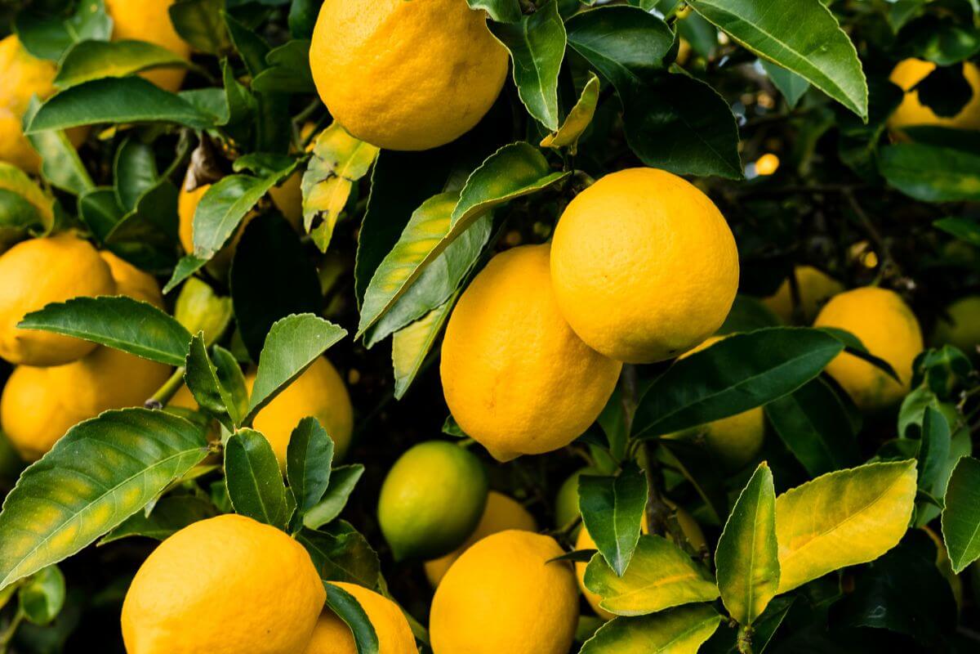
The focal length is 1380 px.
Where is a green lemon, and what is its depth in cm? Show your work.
Position in the image: (431, 500)
Endpoints: (395, 559), (464, 448)
Span in the image = sqrt((464 - 395)^2 + (559 - 448)^2) = 131 px
True span ≈ 6.0 cm
Distance from the camera = focal length * true span / span in the image = 1380 * 6.0 / 131 = 63.2 cm
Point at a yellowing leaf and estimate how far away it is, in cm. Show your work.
Position in the image: (843, 520)
Endpoints: (779, 558), (915, 475)
Span in the image = sqrt((915 - 779)^2 + (558 - 475)^2) = 159 px
True span ≈ 5.9 cm
Distance from the camera = focal length * true span / span in the image = 1380 * 5.9 / 159 = 51.2 cm
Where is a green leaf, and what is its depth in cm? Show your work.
Position in the image: (452, 222)
Endpoints: (354, 336), (537, 150)
Span in the image = sqrt((537 - 354)^2 + (336 - 150)^2) = 261 px
True span ≈ 9.3 cm
Distance from the camera = focal length * true span / span in the image = 1380 * 9.3 / 261 = 49.2 cm
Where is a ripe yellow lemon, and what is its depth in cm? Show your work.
Position in the image: (520, 360)
Endpoints: (495, 257), (542, 451)
Span in the image = sqrt((542 - 495)^2 + (451 - 257)^2) = 200 px
True span ≈ 7.4 cm
Distance from the camera = focal length * true span / span in the image = 1380 * 7.4 / 200 = 51.1 cm
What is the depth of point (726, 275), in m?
0.484
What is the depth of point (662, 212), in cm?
47.8
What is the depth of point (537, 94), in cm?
48.3
